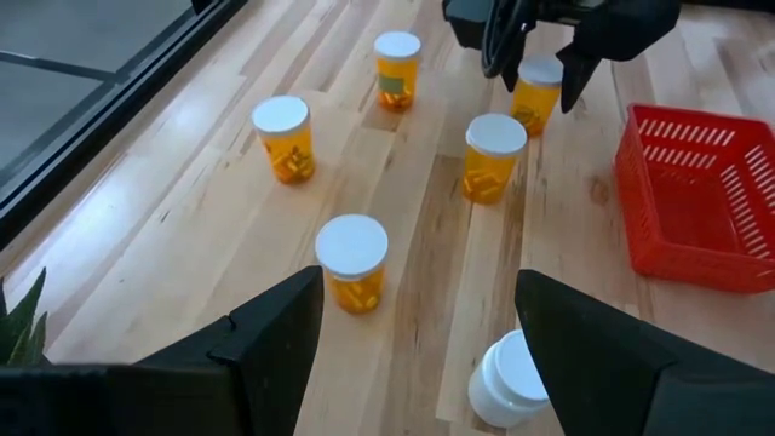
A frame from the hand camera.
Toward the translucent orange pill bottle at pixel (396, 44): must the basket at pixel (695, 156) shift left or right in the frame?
left

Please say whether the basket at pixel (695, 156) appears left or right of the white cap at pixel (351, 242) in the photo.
right

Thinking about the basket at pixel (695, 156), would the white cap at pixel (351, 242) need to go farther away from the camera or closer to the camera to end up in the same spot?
farther

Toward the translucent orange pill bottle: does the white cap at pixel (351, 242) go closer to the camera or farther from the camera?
farther

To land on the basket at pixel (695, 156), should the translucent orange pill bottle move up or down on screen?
down

